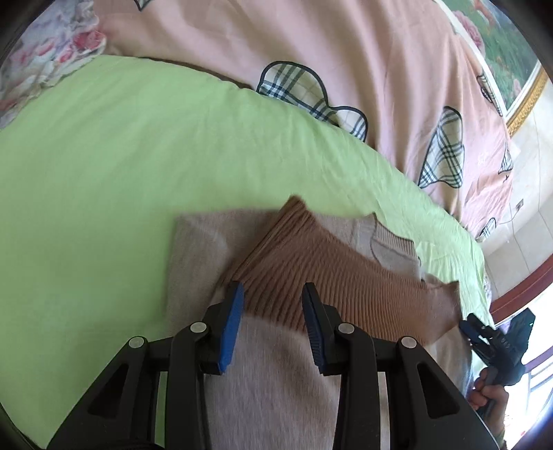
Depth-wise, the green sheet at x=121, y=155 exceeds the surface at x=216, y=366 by 0.063 m.
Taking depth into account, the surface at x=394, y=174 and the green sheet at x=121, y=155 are 0.400 m apart.
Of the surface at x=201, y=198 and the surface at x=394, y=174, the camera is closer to the surface at x=201, y=198.
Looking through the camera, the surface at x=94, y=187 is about 0.108 m away.
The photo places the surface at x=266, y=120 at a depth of 0.228 m.
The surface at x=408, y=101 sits 0.236 m from the camera.
